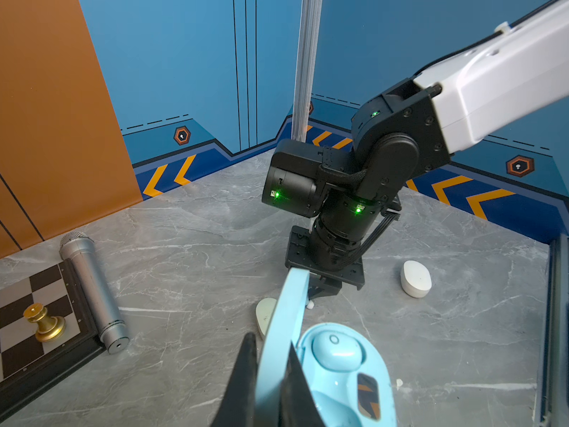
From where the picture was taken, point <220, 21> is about 21 in away.
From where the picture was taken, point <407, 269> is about 17 in away.
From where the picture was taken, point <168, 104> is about 21 in away.
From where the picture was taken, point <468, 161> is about 25 in away.
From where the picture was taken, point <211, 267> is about 17 in away.
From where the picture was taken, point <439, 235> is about 21 in away.
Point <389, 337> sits 14 in from the camera.
